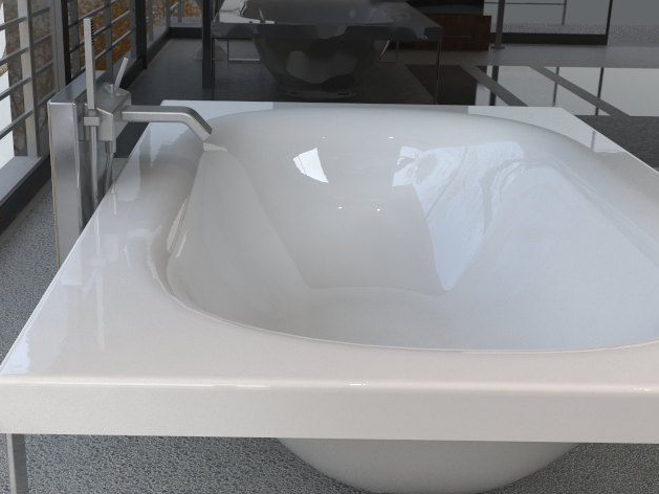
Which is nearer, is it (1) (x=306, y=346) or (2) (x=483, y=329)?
(1) (x=306, y=346)

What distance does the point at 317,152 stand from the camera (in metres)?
2.91

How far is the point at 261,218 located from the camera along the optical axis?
109 inches

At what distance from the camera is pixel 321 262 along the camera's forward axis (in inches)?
112

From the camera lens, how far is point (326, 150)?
2914 millimetres

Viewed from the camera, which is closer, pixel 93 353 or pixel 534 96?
pixel 93 353

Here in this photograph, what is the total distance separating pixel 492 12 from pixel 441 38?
0.25 metres

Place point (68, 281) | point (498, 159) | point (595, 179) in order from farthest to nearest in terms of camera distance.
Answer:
point (498, 159), point (595, 179), point (68, 281)

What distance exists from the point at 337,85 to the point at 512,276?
1938mm

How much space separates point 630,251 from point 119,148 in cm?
282

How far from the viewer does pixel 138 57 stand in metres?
4.13

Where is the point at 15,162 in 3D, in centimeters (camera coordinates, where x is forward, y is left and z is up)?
(581, 200, 54)

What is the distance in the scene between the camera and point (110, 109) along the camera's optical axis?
6.60 feet

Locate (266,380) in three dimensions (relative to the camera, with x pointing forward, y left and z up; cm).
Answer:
(123, 8, -18)

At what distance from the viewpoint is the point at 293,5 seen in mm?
4097

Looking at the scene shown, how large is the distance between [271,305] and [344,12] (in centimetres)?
203

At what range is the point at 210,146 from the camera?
2600 millimetres

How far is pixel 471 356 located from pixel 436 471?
1.17 ft

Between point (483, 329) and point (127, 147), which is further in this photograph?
point (127, 147)

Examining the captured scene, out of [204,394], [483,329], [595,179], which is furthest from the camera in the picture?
[483,329]

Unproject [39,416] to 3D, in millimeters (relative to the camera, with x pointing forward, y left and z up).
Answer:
(1227, 388, -226)

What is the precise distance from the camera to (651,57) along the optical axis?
4.27 meters

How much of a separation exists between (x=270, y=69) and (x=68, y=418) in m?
3.13
